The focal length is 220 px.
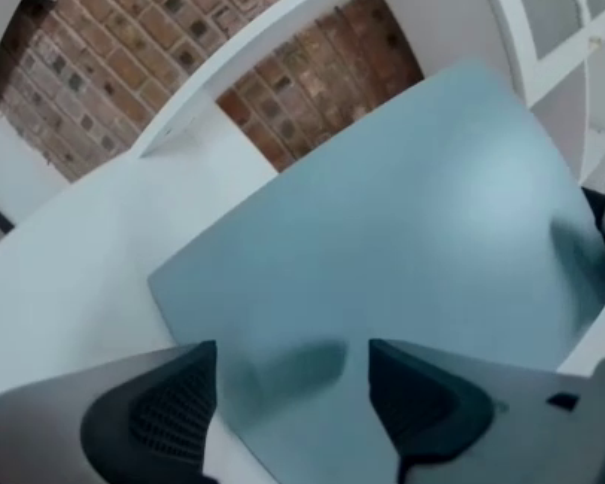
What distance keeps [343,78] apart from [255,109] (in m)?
0.227

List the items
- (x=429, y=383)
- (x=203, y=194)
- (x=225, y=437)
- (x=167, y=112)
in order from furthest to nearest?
1. (x=203, y=194)
2. (x=167, y=112)
3. (x=225, y=437)
4. (x=429, y=383)

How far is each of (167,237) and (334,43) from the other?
1.775 feet

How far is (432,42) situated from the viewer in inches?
12.59

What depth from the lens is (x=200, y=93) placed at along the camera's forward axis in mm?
225

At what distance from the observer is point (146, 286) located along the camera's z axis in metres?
0.166

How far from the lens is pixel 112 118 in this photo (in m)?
0.408

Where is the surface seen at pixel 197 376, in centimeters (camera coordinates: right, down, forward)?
(-3.6, 4.8, 6.8)

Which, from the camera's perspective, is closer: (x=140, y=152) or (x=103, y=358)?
(x=103, y=358)

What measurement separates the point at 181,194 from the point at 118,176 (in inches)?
3.63

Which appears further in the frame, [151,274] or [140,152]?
[140,152]

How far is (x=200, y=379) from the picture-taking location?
71 mm

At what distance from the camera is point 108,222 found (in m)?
0.156

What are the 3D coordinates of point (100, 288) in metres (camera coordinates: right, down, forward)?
(-0.144, 0.035, 0.127)

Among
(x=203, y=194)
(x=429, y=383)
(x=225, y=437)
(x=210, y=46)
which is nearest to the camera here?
(x=429, y=383)

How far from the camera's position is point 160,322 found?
16.0 centimetres

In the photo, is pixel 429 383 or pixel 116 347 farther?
pixel 116 347

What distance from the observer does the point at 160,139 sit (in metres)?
0.249

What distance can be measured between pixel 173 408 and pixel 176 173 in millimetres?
315

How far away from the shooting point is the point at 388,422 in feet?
0.241

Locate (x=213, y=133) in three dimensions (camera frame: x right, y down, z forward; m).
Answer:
(-0.185, -0.228, 0.422)

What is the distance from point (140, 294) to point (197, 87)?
0.213 meters

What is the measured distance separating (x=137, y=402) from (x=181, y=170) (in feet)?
1.109
